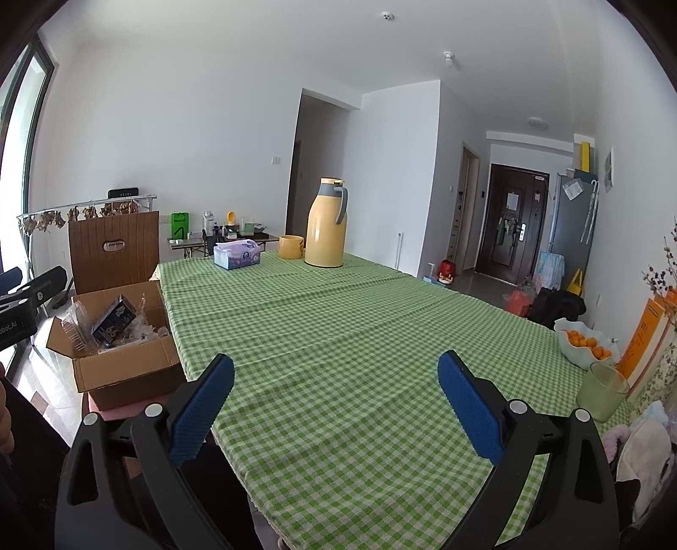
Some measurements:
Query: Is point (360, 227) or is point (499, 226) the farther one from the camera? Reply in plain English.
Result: Of point (360, 227) and point (499, 226), the one sitting further away is point (499, 226).
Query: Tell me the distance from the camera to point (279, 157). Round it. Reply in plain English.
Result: The distance from the camera to point (279, 157) comes out to 10 feet.
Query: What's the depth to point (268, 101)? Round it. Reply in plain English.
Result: In this image, the depth of point (268, 101) is roughly 9 feet.
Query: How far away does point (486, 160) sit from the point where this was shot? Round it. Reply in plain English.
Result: The z-distance from the camera to point (486, 160) is 14 feet.
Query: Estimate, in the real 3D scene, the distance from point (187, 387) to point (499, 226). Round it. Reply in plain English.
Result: Point (187, 387) and point (499, 226) sit about 19 feet from each other.
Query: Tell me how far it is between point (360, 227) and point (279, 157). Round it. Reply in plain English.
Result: In the real scene, point (360, 227) and point (279, 157) are separated by 5 feet, point to point.
